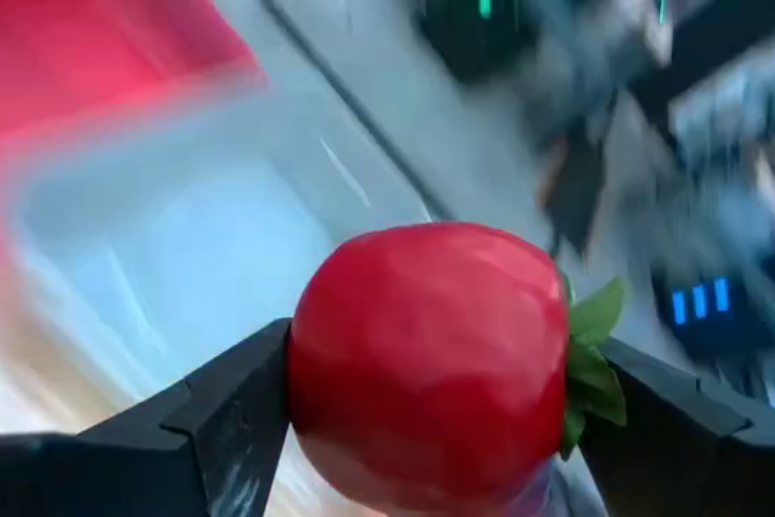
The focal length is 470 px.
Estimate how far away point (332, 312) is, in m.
0.09
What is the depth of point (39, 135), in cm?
25.0
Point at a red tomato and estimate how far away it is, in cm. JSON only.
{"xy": [429, 325], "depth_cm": 8.1}
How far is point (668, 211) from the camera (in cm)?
329.2
